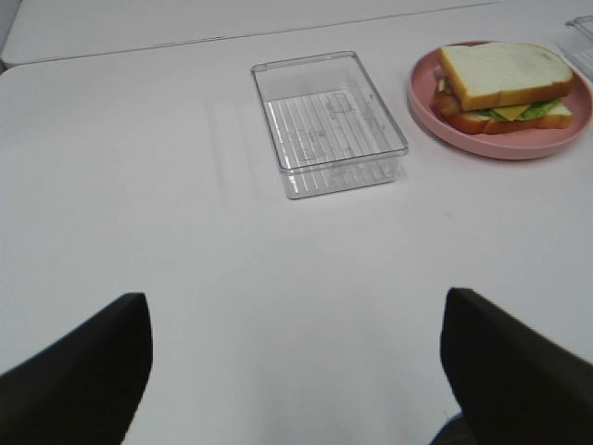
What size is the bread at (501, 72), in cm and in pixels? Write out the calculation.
Physical size ≈ 13.6 cm
Opposite edges: (448, 79), (567, 64)
Size in pixels = √((567 − 448)² + (79 − 64)²) = 120 px
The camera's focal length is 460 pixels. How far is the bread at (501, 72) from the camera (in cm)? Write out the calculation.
Distance from the camera = focal length × physical size ÷ size in pixels = 460 × 13.6 ÷ 120 = 52.1 cm
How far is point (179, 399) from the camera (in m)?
0.350
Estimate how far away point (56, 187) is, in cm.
50.0
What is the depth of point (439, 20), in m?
0.712
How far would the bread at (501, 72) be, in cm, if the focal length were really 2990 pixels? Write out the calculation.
Distance from the camera = focal length × physical size ÷ size in pixels = 2990 × 13.6 ÷ 120 = 338.9 cm
